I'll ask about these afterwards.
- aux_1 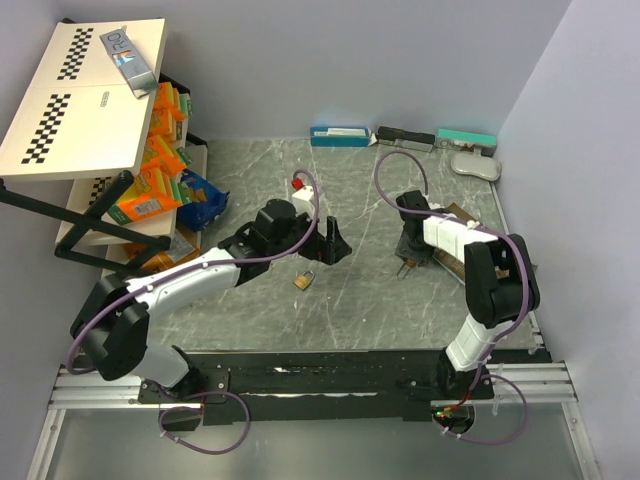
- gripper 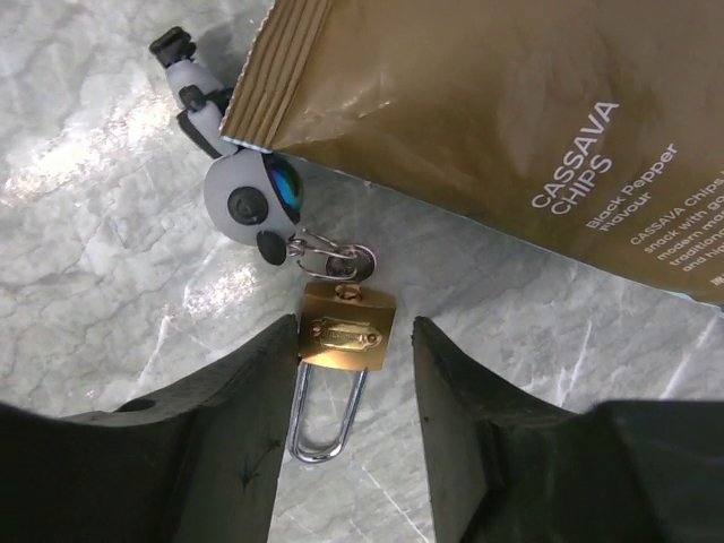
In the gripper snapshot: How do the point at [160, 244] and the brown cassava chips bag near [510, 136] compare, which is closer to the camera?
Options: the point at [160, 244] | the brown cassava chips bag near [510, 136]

the brown cassava chips bag near [510, 136]

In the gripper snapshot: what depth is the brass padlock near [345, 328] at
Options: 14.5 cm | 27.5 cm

14.5 cm

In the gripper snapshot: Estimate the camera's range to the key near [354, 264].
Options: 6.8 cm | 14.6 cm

14.6 cm

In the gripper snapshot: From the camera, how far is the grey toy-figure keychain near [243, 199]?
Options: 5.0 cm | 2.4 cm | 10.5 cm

10.5 cm

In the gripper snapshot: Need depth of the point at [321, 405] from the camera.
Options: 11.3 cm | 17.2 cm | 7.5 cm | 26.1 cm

17.2 cm

